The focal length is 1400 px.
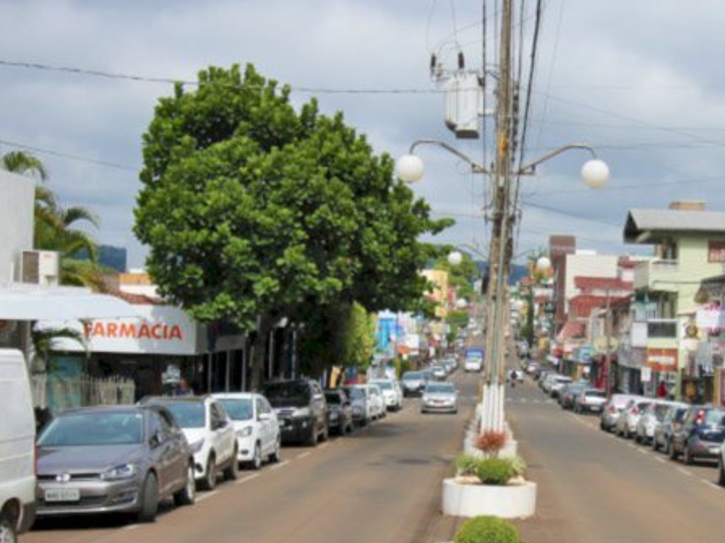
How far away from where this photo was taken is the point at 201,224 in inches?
1531

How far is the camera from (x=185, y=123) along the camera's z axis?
136ft

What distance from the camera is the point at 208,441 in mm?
23645

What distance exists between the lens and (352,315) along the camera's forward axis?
188ft

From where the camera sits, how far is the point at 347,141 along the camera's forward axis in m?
41.2

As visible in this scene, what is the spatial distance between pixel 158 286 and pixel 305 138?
5.95 metres

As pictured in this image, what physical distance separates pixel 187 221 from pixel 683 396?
40553mm

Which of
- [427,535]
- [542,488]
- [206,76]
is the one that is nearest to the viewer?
[427,535]

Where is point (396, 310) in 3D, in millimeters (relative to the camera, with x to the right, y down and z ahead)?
(1068, 1214, 43560)

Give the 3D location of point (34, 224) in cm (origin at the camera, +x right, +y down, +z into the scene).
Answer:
(-789, -111, 3469)

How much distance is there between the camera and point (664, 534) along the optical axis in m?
18.4

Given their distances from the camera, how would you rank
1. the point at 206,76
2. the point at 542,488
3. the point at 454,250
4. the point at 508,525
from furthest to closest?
the point at 206,76, the point at 454,250, the point at 542,488, the point at 508,525

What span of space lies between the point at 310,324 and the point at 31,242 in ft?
60.2

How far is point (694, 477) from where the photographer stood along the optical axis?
31.6 metres

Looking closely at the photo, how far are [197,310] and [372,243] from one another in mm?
5201

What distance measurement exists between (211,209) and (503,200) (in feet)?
47.5

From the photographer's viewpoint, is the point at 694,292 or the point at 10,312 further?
the point at 694,292

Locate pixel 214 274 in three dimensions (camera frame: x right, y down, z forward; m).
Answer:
(-4.10, 0.11, 39.62)

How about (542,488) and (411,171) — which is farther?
(542,488)

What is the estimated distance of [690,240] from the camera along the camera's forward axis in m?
78.4

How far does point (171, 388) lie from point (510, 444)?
20.5 metres

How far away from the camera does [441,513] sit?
801 inches

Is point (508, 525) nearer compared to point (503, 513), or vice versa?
point (508, 525)
